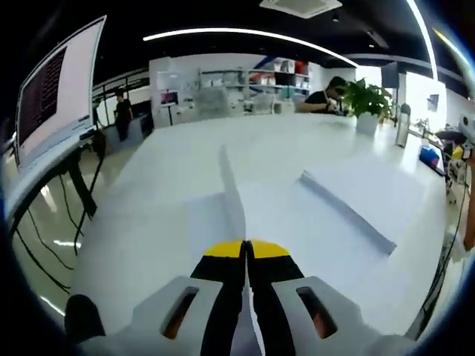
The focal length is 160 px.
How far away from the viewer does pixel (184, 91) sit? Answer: 4.05 m
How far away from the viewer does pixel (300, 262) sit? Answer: 0.14 m
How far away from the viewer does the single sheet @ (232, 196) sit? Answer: 0.25 m
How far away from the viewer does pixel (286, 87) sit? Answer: 3.75 m
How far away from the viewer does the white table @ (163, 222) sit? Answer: 0.20 m
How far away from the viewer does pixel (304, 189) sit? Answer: 0.26 m
